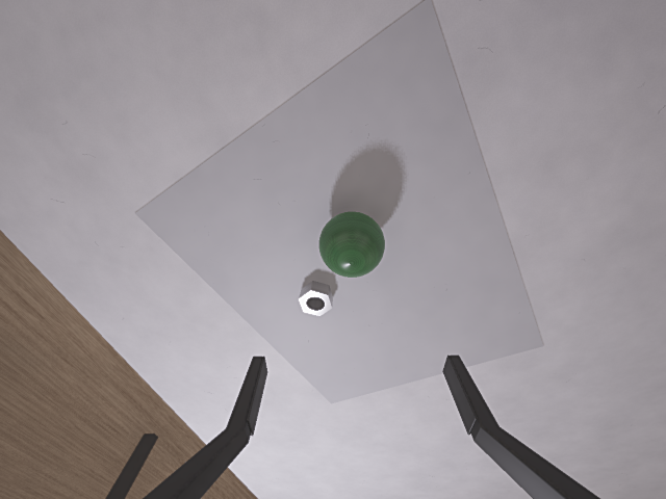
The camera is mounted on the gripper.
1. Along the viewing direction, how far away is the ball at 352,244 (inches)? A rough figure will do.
That's 8 inches.
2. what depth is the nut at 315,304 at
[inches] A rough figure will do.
About 12 inches.
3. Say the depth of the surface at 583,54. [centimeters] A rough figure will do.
Maybe 18 centimeters.
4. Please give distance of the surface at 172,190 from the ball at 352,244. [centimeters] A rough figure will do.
My estimate is 18 centimeters.
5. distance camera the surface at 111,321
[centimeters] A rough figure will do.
About 35 centimeters from the camera.
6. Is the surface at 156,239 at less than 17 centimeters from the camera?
no
